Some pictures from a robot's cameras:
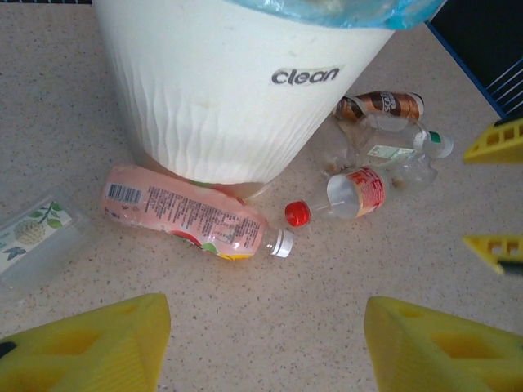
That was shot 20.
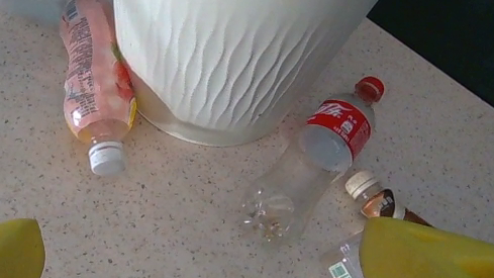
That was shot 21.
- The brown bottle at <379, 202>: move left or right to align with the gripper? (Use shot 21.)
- left
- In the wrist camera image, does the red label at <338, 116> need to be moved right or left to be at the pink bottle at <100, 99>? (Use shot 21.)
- left
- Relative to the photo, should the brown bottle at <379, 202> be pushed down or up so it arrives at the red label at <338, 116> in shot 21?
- up
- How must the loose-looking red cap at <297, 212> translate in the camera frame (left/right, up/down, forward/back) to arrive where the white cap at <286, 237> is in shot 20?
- left 1.5 centimetres, down 2.7 centimetres and back 2.7 centimetres
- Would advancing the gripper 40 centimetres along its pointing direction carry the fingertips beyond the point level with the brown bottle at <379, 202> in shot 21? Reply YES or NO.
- YES
